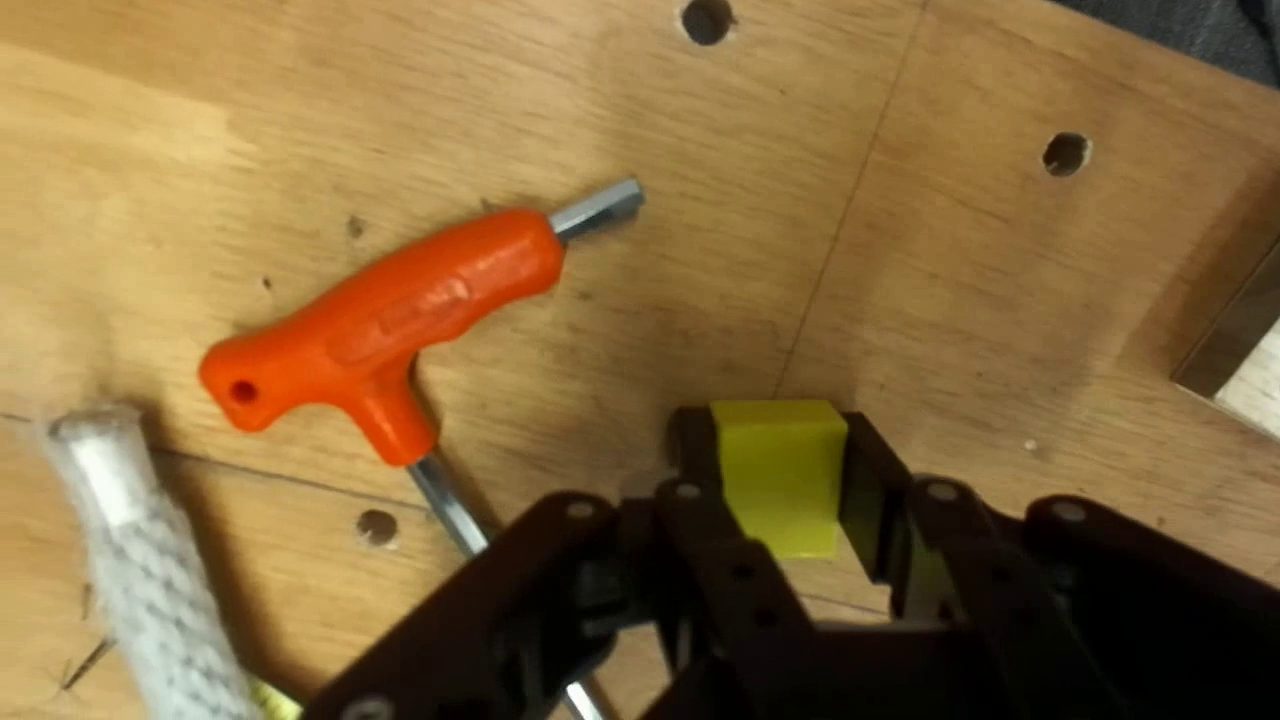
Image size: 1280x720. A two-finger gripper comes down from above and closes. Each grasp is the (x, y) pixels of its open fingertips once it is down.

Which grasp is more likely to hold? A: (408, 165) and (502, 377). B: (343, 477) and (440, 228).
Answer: A

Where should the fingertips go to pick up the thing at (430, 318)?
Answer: [[376, 188], [489, 374]]

